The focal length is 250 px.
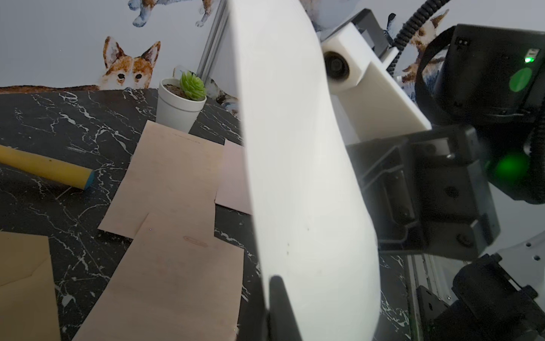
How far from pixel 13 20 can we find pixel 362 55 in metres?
0.524

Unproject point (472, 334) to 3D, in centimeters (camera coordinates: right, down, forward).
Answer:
(27.3, 20.8, 37.1)

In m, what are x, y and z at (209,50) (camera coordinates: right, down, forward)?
(-0.194, -0.347, 0.751)

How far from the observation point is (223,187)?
0.463m

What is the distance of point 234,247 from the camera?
37.1 cm

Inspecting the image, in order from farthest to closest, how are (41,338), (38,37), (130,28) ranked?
1. (130,28)
2. (38,37)
3. (41,338)

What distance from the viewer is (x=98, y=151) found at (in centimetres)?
38.8

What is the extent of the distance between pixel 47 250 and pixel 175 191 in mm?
166

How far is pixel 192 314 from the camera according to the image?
0.279 meters

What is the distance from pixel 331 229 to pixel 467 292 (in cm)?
38.6

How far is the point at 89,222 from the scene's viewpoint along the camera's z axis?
0.301 metres

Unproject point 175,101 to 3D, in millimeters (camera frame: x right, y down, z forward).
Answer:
(-178, -119, 456)

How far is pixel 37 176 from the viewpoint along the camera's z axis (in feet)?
0.977

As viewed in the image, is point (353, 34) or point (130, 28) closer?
point (353, 34)

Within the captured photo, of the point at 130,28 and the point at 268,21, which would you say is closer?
the point at 268,21

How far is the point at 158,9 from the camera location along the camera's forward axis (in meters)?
0.551

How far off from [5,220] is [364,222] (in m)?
0.345

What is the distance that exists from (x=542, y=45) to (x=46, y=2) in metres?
0.604

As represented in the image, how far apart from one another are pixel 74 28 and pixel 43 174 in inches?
11.68

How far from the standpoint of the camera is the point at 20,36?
38.1 cm

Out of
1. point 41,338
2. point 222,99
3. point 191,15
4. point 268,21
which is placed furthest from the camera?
point 222,99

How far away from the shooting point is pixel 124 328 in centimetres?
24.3

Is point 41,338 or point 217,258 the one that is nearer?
point 41,338
